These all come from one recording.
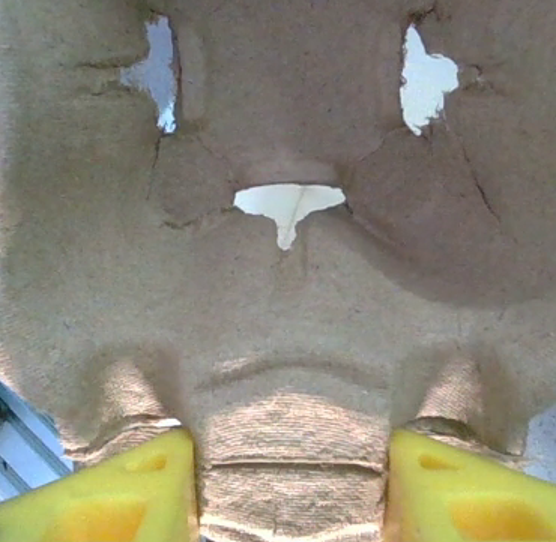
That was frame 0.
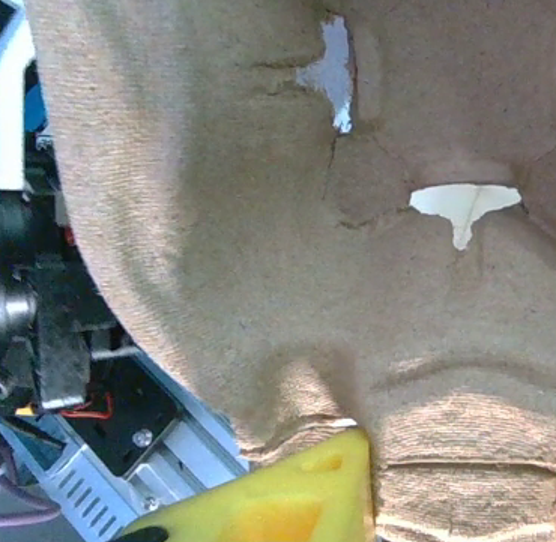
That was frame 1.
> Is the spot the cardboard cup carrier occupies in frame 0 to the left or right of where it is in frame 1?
Left.
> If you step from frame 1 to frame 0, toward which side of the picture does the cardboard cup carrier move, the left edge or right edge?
Left edge.
